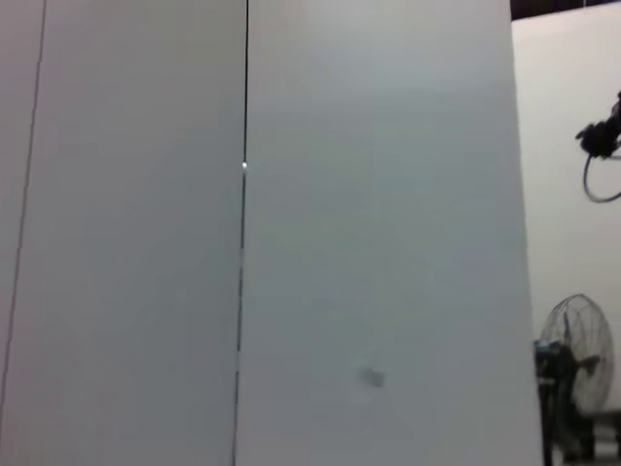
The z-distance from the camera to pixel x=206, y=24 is 850 mm.
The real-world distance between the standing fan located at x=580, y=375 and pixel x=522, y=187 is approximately 1856 mm.
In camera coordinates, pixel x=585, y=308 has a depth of 2382 mm.
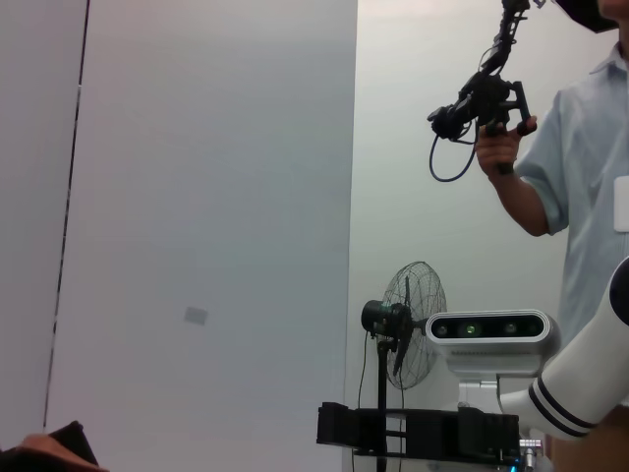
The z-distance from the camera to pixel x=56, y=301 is 841 mm.
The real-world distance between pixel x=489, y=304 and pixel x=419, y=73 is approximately 1063 mm.
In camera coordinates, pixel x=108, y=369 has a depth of 821 mm.
